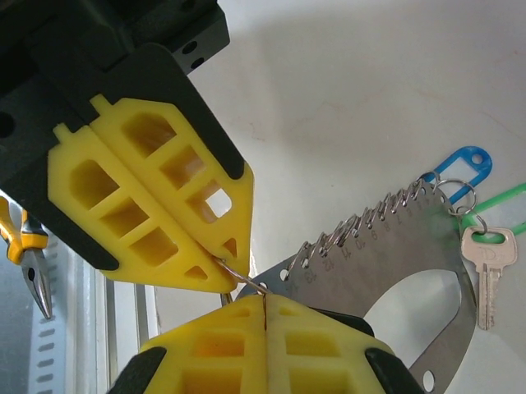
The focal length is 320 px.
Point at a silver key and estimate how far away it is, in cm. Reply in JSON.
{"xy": [490, 258], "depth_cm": 17.0}
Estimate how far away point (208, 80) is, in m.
0.286
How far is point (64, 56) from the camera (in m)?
0.074
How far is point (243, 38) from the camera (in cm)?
28.6
